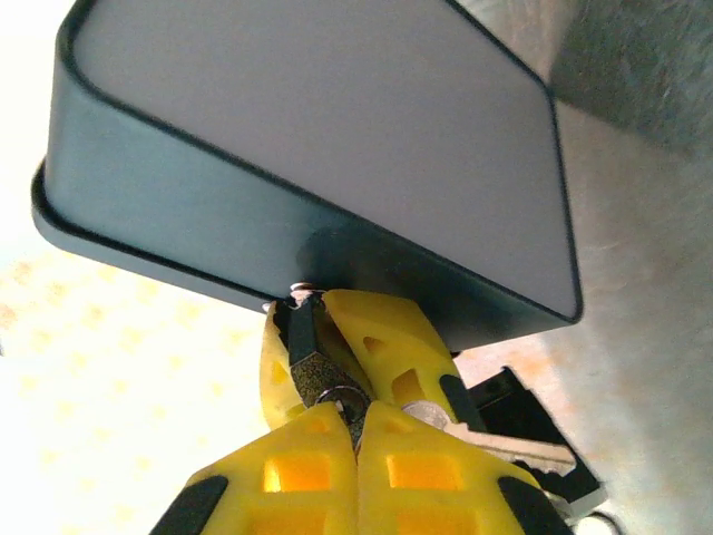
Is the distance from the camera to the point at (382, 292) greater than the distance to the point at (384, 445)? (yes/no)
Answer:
Yes.
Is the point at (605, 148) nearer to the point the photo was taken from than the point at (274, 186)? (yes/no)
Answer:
No.
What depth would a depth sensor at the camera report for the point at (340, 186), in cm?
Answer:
Approx. 10.1 centimeters.
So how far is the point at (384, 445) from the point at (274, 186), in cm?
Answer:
Approx. 5.5 centimeters.
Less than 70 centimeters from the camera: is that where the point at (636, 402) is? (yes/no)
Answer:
Yes.
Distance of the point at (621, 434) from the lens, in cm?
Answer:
Approx. 36.1 centimeters.
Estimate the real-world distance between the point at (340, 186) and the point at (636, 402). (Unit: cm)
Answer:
Approx. 27.9 centimeters.
